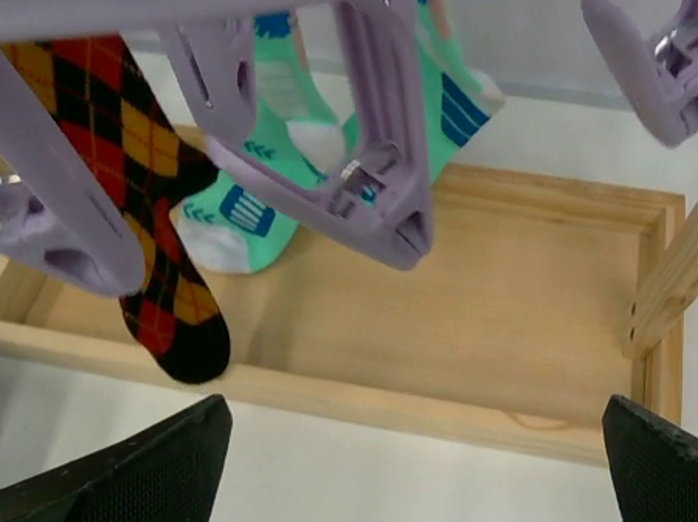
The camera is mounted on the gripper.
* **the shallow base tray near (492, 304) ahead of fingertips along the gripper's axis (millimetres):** 277
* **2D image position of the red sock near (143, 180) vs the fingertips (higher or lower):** higher
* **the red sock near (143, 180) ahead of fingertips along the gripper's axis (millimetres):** 229
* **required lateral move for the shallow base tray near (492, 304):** right
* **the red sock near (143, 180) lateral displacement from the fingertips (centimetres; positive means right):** -17.3
